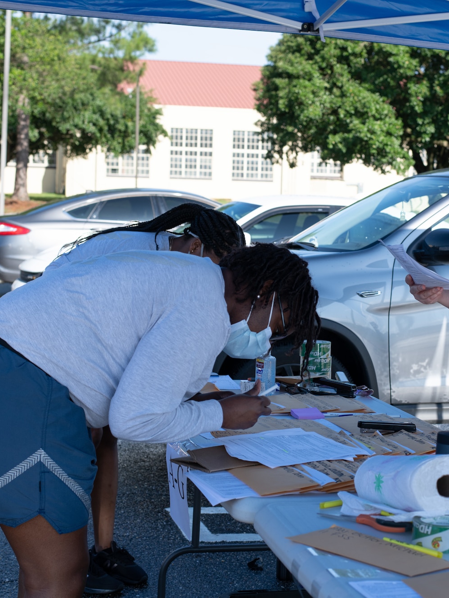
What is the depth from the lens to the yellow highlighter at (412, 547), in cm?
174.9
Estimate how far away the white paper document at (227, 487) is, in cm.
216.6
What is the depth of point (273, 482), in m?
2.209
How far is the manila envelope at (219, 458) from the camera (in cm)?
237.3
